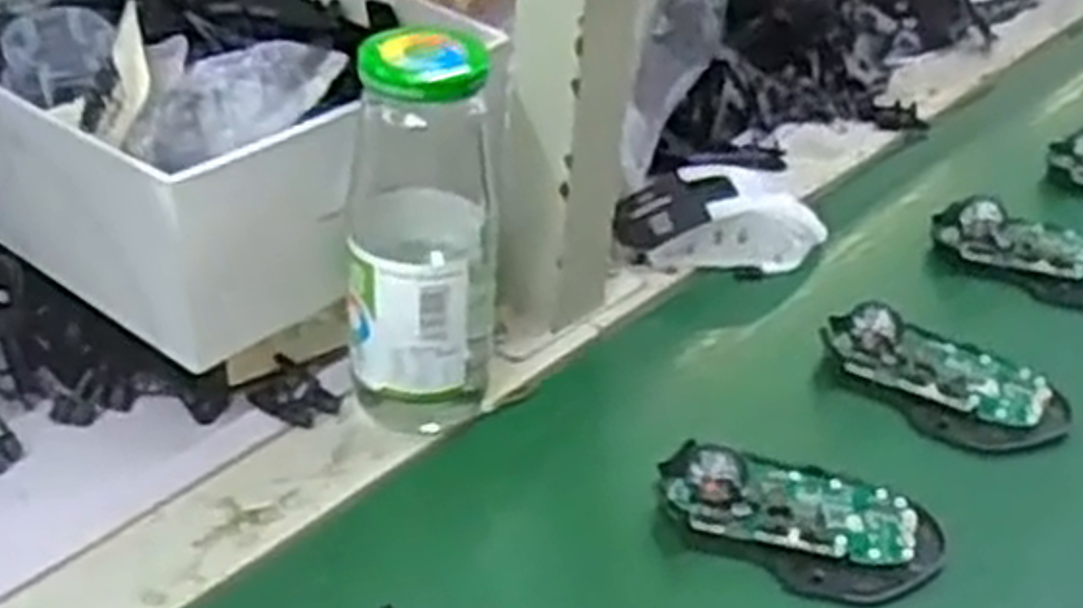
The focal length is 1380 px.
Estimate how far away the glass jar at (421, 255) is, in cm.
57.3
